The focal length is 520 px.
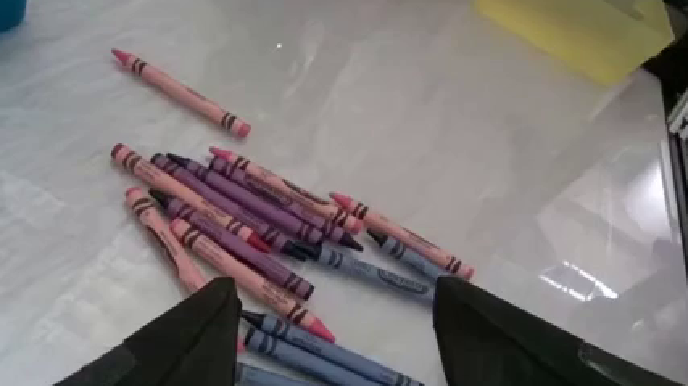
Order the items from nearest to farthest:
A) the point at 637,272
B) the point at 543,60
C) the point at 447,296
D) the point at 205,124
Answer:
1. the point at 447,296
2. the point at 205,124
3. the point at 637,272
4. the point at 543,60

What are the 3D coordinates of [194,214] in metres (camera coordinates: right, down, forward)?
(-0.070, 0.010, 0.236)

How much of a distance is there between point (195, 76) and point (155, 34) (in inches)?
1.65

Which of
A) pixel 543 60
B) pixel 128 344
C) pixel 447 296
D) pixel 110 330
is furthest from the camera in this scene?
pixel 543 60

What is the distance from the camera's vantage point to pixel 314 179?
30.1 cm

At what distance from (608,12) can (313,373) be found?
18.60 inches

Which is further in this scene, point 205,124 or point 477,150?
point 477,150

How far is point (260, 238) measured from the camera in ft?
0.803

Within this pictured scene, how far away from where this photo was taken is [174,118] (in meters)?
0.283

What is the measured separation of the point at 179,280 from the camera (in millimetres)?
221

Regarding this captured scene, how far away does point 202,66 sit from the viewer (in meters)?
0.323

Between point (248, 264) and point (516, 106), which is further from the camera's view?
point (516, 106)

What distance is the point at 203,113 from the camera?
29.1 centimetres

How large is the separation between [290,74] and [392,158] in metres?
0.090

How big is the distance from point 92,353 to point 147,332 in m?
0.134

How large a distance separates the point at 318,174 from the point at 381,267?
6.6cm

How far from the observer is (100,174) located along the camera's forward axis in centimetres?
23.8

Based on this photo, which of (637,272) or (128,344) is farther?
(637,272)

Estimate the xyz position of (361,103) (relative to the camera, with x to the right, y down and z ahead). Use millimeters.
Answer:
(11, -62, 370)

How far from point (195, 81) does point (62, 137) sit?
3.65 inches

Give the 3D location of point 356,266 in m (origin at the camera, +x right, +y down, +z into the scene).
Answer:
(0.006, 0.037, 0.266)

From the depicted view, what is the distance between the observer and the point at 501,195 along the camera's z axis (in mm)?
371

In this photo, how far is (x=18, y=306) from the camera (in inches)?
7.28
